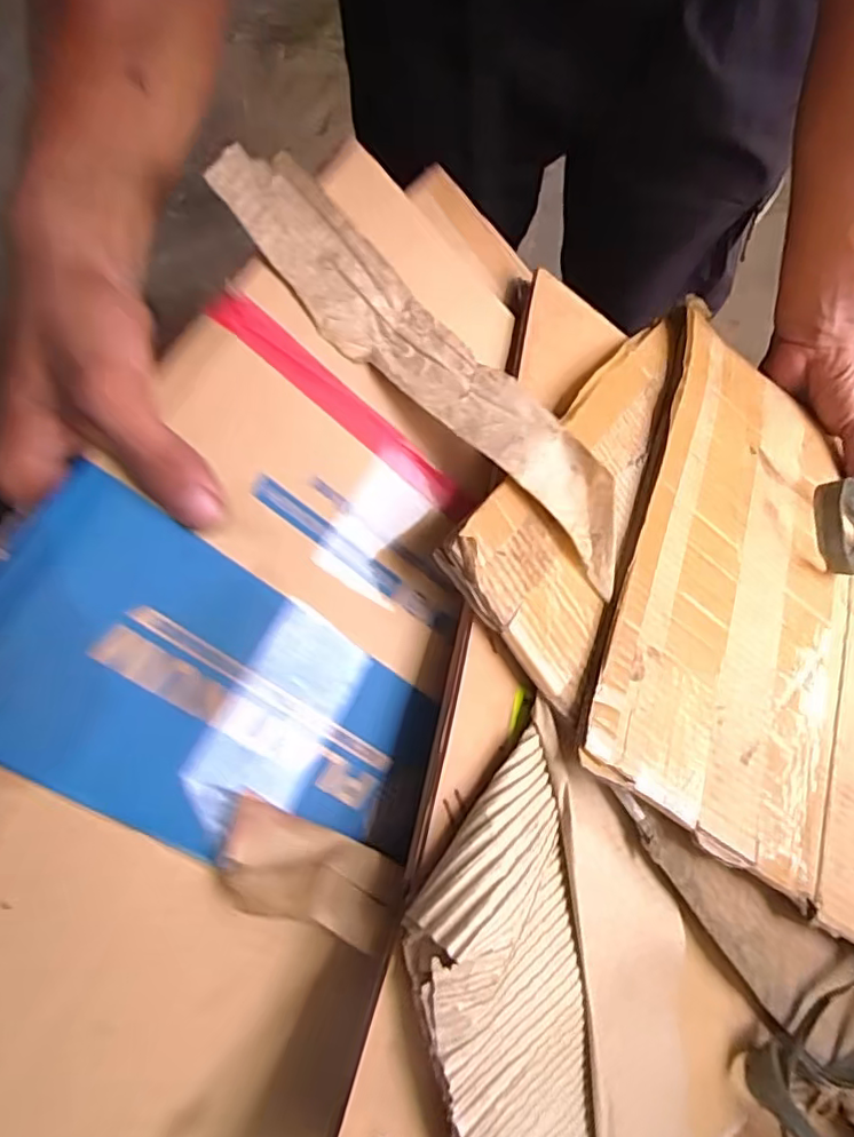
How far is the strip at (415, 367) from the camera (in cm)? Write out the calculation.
Endpoints: (216, 160), (616, 550)
Actual span: about 28.9 cm
Apparent span = sqrt((616 - 216)^2 + (550 - 160)^2) = 559 px
Focal length: about 670 px
Distance = focal length * actual span / apparent span = 670 * 28.9 / 559 = 34.6 cm
